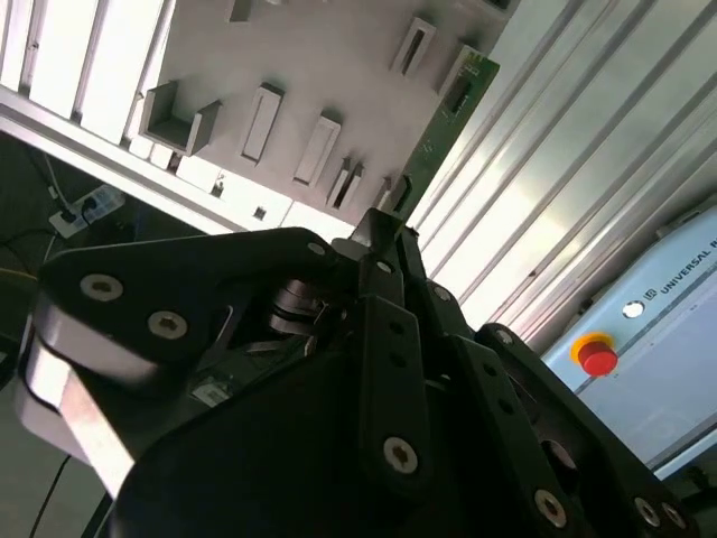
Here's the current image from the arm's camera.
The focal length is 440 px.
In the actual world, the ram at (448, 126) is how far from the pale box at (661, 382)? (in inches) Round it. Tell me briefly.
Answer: Looks like 16 inches.
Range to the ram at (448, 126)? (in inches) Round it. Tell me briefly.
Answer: Around 6 inches.
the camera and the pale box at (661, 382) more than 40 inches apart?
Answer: Nope
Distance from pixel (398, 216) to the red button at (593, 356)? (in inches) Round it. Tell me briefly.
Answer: My estimate is 12 inches.
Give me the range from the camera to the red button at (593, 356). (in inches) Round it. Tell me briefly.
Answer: Looks like 15 inches.
